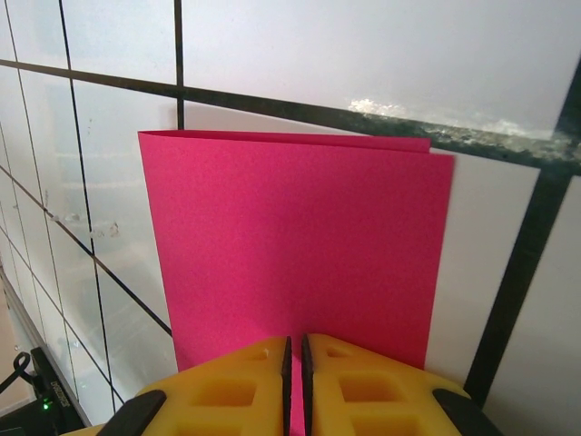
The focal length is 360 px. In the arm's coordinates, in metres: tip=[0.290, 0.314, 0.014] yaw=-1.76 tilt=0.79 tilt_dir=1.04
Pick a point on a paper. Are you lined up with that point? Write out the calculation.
Paper: pixel (293, 238)
Spot straight below the gripper: (305, 349)
Offset right in the picture ≈ 0.000 m
Offset up in the picture ≈ 0.032 m
Picture right, in the arm's axes = (cos(yaw), sin(yaw)) = (cos(-1.76), sin(-1.76)) = (-0.188, -0.982)
Picture up, in the arm's axes = (-sin(yaw), cos(yaw)) = (0.982, -0.188)
Move = offset right * picture right + offset up * picture up = 0.000 * (-0.188, -0.982) + 0.032 * (0.982, -0.188) = (0.031, -0.006) m
Goal = tip + move = (0.290, 0.314) + (0.031, -0.006) = (0.321, 0.308) m
Length of the move = sqrt(0.031^2 + (-0.006)^2) = 0.032 m
Lined up (within 0.02 m)? 0.032 >= 0.02, so no
